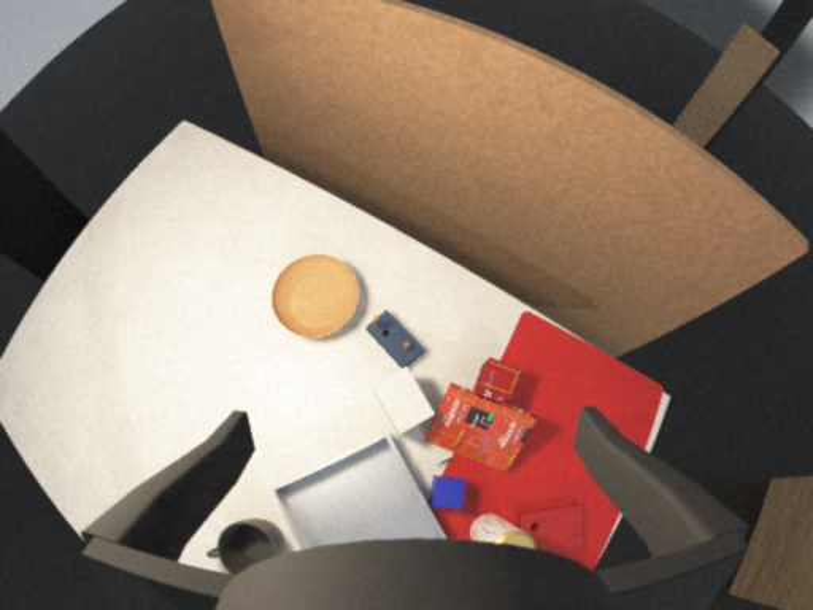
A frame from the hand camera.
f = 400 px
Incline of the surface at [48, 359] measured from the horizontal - 0°
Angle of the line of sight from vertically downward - 20°
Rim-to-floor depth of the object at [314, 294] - 0.030 metres
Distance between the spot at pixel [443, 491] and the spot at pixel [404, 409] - 0.124 metres
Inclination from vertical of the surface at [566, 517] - 89°
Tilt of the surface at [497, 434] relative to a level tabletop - 36°
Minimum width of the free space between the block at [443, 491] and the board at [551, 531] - 0.090 metres
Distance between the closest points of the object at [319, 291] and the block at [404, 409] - 0.098 metres
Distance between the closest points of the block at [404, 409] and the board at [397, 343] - 0.008 metres
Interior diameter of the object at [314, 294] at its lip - 0.129 metres
